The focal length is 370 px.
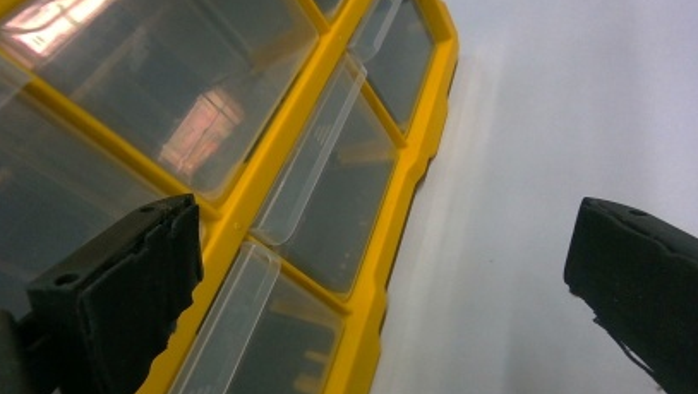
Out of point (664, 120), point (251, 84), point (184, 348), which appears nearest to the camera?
point (184, 348)

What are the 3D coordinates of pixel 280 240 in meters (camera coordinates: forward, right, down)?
(0.157, -0.029, 0.018)

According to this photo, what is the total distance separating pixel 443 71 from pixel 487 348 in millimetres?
211

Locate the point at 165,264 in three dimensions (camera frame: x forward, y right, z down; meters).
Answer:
(0.076, -0.037, 0.014)

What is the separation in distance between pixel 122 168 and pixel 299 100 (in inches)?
3.34

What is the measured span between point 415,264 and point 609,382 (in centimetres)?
10.8

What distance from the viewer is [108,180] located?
116mm

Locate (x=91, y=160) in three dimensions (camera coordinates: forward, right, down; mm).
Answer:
(112, -78, -11)

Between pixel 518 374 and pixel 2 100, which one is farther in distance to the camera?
pixel 518 374

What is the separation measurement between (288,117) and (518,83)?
0.191 m

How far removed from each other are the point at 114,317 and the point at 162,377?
2.26 inches

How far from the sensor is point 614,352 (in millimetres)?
152

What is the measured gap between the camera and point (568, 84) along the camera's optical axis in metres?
0.249

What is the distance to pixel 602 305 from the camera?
3.16 inches

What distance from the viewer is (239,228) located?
0.146m

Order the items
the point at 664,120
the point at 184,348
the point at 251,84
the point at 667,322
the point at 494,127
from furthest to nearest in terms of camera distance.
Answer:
the point at 494,127 > the point at 664,120 > the point at 251,84 > the point at 184,348 > the point at 667,322

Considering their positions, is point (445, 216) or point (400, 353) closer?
point (400, 353)

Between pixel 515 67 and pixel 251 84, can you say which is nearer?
pixel 251 84

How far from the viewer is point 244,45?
0.160 meters

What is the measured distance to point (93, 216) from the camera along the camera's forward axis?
0.112 meters

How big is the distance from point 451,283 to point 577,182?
0.089 meters

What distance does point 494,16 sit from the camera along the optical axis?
0.343m

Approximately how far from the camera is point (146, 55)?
4.97 inches
